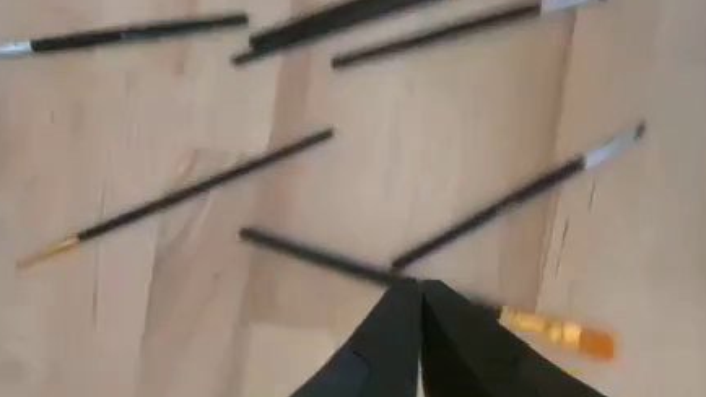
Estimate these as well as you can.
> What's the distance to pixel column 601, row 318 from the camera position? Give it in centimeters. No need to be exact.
25 centimeters.
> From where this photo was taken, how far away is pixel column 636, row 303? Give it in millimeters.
247 millimeters.
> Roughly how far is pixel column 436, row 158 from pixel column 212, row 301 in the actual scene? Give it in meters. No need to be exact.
0.13 meters.
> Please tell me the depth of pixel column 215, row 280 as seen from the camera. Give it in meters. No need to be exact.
0.26 meters.
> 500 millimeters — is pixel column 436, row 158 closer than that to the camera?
Yes.
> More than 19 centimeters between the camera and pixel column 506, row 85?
Yes.
